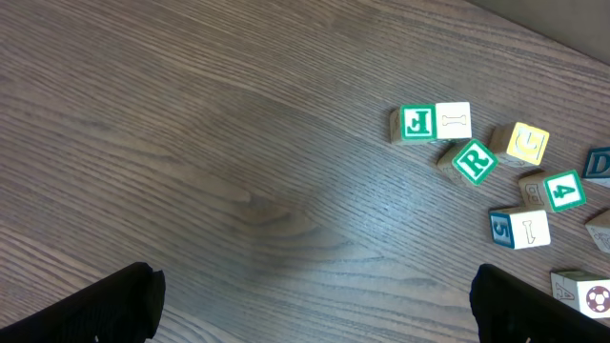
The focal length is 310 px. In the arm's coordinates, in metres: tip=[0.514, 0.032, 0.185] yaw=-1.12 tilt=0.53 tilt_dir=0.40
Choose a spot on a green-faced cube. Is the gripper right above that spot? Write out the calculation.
Green-faced cube: at (551, 190)
Spot straight below the gripper: (298, 223)
Gap right in the picture ≈ 0.208 m
Gap up in the picture ≈ 0.033 m
Picture right, in the arm's axes = (cos(yaw), sin(yaw)) = (cos(-1.12), sin(-1.12)) = (0.436, -0.900)
Picture up, in the arm's axes = (-sin(yaw), cos(yaw)) = (0.900, 0.436)
Move = gap right · picture right + gap up · picture up = 0.208 · (0.436, -0.900) + 0.033 · (0.900, 0.436) = (0.120, -0.173) m
Target = tip + move = (0.514, 0.032) + (0.120, -0.173) = (0.634, -0.141) m
Length of the move = √(0.120² + (-0.173)²) = 0.211 m
Lined up (within 0.02 m)? 0.211 ≥ 0.02, so no
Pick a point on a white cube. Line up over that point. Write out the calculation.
White cube: at (519, 224)
Spot straight below the gripper: (298, 223)
Gap right in the picture ≈ 0.182 m
Gap up in the picture ≈ 0.004 m
Picture right, in the arm's axes = (cos(yaw), sin(yaw)) = (cos(-1.12), sin(-1.12)) = (0.436, -0.900)
Picture up, in the arm's axes = (-sin(yaw), cos(yaw)) = (0.900, 0.436)
Move = gap right · picture right + gap up · picture up = 0.182 · (0.436, -0.900) + 0.004 · (0.900, 0.436) = (0.083, -0.162) m
Target = tip + move = (0.514, 0.032) + (0.083, -0.162) = (0.597, -0.130) m
Length of the move = √(0.083² + (-0.162)²) = 0.182 m
Already lined up (within 0.02 m)? 0.182 ≥ 0.02, so no
